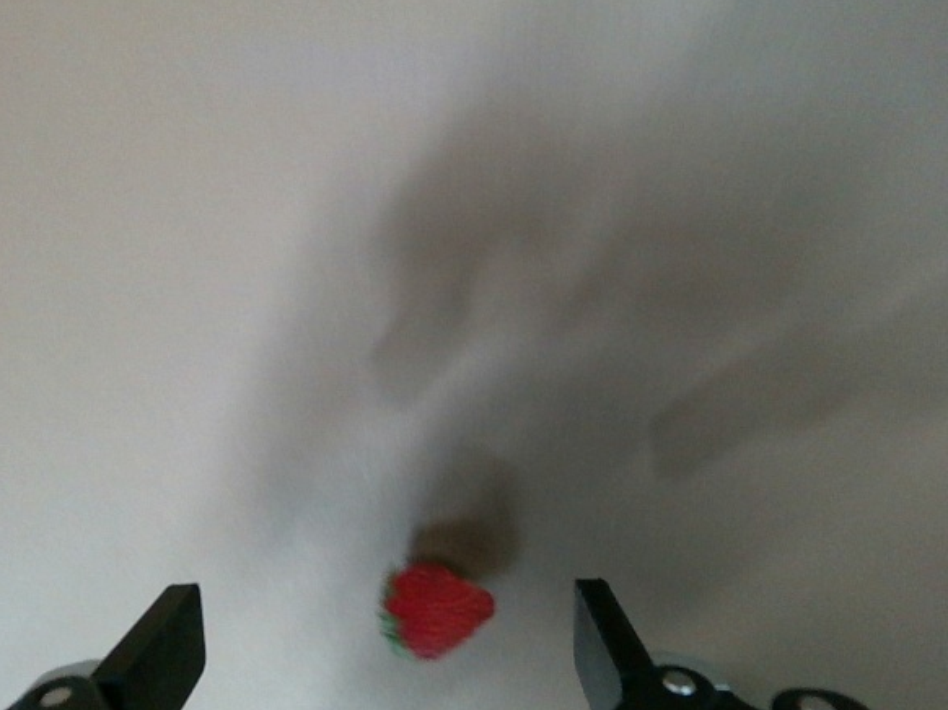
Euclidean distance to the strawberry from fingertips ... 0.043m
